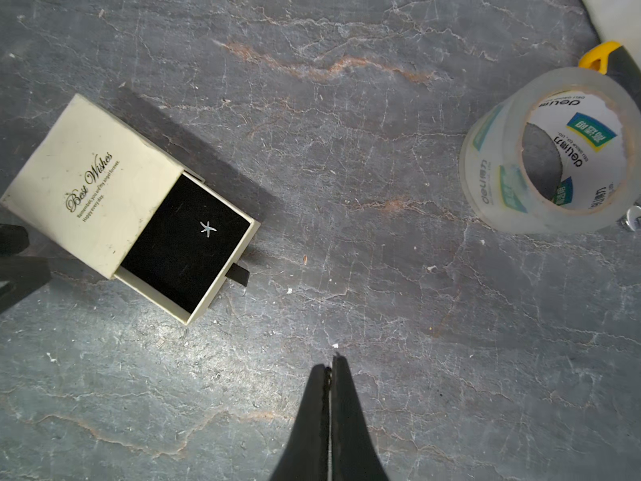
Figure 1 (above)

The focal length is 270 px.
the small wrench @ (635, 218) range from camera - 223 millimetres
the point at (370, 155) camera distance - 214 millimetres
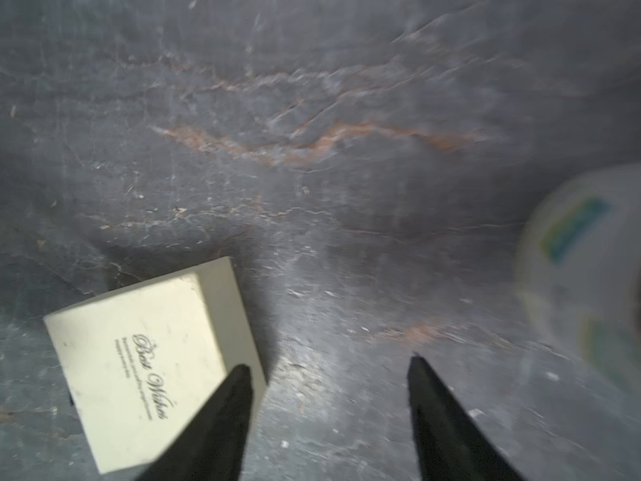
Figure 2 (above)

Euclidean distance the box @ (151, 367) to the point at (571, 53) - 257 millimetres
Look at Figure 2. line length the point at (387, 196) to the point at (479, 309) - 80 millimetres
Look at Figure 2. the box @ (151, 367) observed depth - 130 millimetres
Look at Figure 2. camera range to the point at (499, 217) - 146 millimetres
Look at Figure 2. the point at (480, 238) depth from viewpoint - 148 millimetres
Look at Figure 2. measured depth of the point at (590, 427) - 154 millimetres
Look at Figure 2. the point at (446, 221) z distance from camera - 148 millimetres
